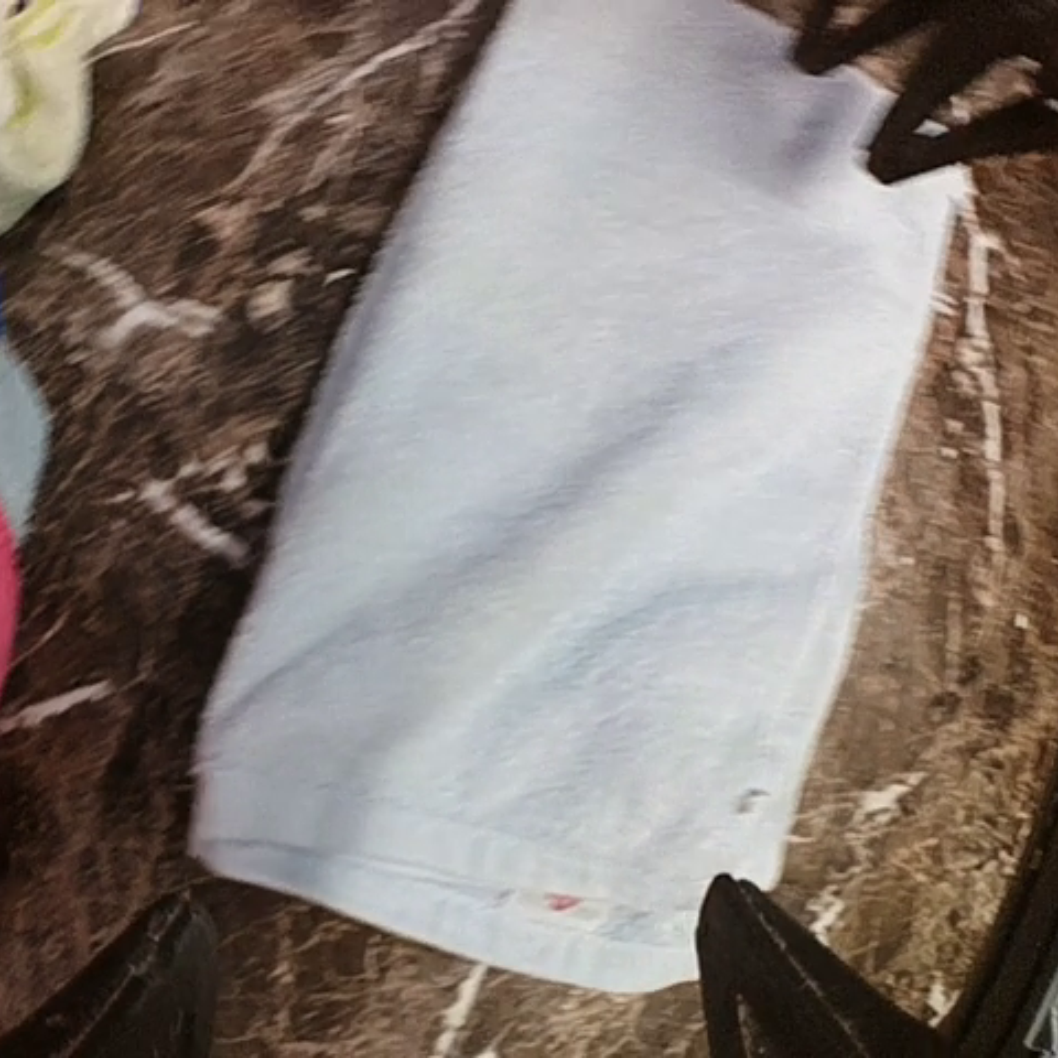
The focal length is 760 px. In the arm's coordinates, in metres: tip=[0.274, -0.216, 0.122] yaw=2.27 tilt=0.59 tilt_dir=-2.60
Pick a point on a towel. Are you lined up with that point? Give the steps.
Towel: pixel (532, 673)
Where the gripper would land: (421, 807)
Offset right in the image ≈ 0.030 m
Offset up in the image ≈ 0.034 m
Image right, in the arm's axes = (cos(yaw), sin(yaw)) = (cos(2.27), sin(2.27)) = (-0.644, 0.765)
Image up, in the arm's axes = (-sin(yaw), cos(yaw)) = (-0.765, -0.644)
Move = offset right · image right + offset up · image up = 0.030 · (-0.644, 0.765) + 0.034 · (-0.765, -0.644) = (-0.045, 0.001) m
New position = tip + move = (0.274, -0.216) + (-0.045, 0.001) = (0.229, -0.215) m
Distance to move = √((-0.045)² + 0.001²) = 0.045 m
Lined up (within 0.02 m)? 0.045 ≥ 0.02, so no
